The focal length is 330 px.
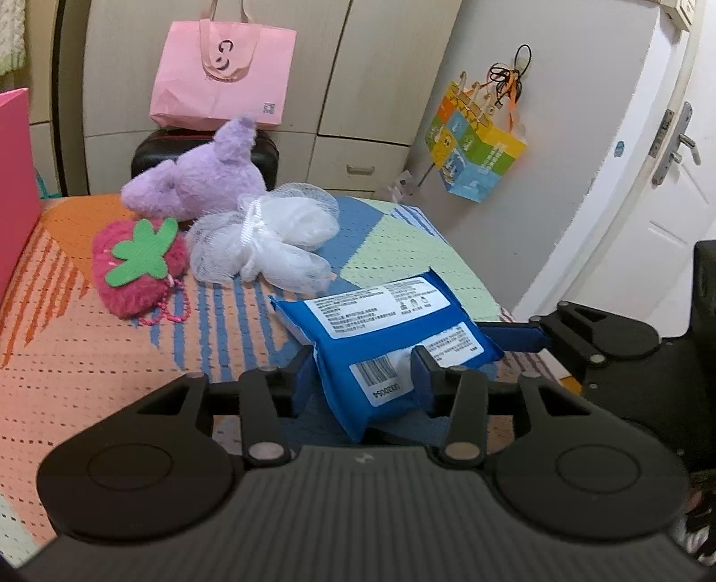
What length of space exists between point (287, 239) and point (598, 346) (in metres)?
0.180

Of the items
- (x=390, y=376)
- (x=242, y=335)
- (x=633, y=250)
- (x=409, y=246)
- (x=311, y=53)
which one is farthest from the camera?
(x=311, y=53)

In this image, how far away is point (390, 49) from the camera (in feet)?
2.691

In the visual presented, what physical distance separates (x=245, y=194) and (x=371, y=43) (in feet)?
2.826

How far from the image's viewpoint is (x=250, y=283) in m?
0.204

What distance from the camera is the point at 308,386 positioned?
12.2 cm

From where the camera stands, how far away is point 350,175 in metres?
1.091

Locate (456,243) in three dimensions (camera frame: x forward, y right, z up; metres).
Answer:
(0.926, 0.270, 0.094)

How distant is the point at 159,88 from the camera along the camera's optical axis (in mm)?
557

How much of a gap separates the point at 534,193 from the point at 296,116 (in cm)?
67.3

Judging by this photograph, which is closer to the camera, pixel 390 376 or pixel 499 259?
pixel 390 376

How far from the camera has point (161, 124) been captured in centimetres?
61.5

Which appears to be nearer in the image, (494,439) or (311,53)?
(494,439)

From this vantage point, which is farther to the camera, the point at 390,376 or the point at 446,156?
the point at 446,156

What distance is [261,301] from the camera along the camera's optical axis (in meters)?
0.194

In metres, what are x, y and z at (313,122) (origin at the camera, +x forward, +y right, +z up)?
(0.907, -0.141, 0.452)

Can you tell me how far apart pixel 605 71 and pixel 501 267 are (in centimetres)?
52.8

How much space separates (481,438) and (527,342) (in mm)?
143

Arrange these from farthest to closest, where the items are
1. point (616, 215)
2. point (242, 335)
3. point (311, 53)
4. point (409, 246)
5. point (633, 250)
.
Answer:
point (311, 53) > point (633, 250) > point (616, 215) > point (409, 246) > point (242, 335)

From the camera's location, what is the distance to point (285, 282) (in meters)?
0.193

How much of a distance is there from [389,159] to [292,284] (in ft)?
3.291

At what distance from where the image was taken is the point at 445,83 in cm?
92.0

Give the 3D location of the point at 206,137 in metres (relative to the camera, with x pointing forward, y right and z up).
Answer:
(0.671, -0.360, 0.324)
